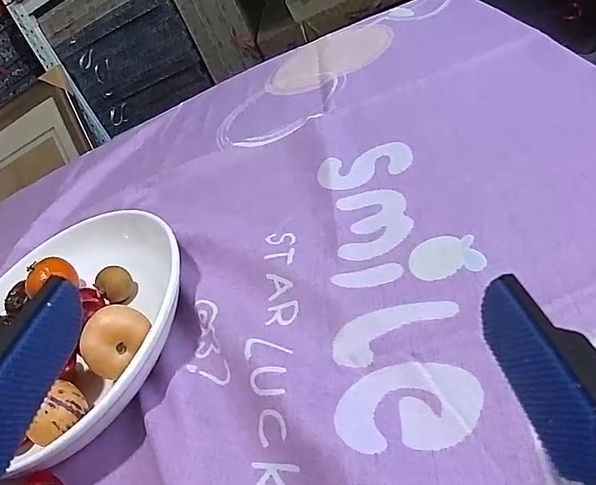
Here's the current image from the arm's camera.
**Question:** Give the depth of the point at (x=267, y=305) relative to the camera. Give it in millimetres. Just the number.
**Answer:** 295

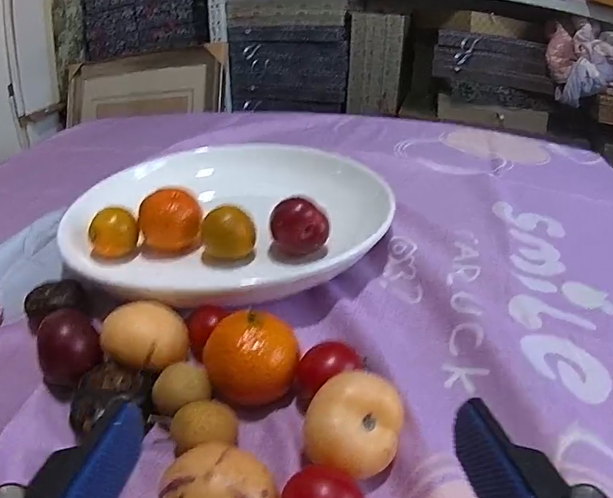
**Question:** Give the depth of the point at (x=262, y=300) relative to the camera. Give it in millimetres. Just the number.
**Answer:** 255

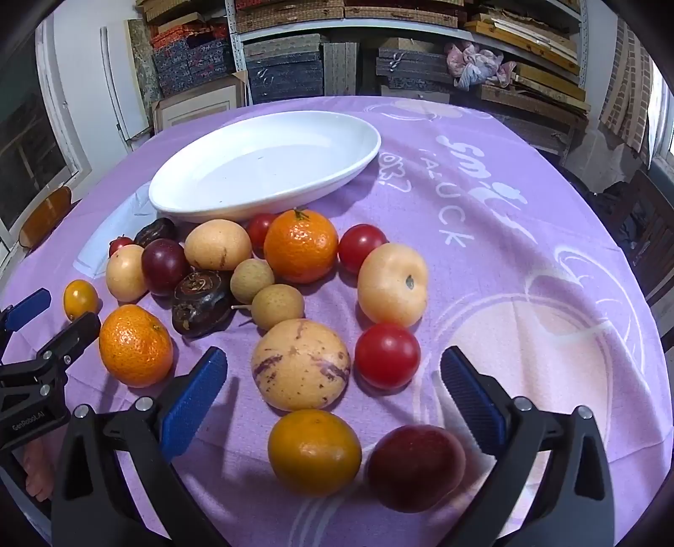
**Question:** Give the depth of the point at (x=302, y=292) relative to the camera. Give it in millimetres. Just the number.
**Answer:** 162

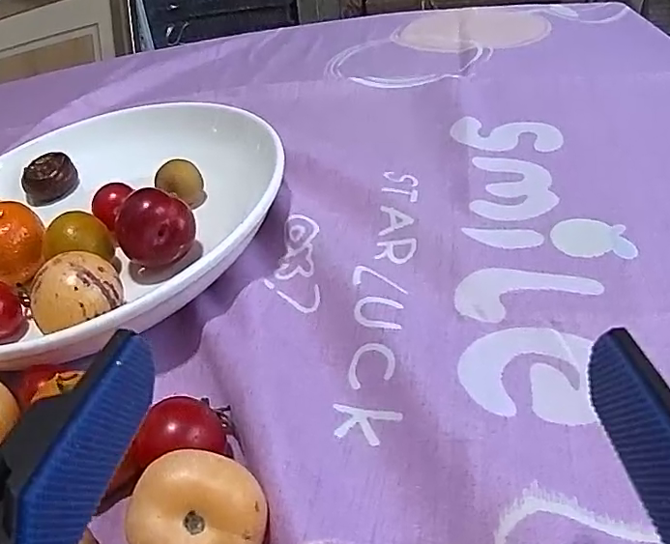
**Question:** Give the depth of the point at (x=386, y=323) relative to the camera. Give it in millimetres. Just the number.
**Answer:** 246

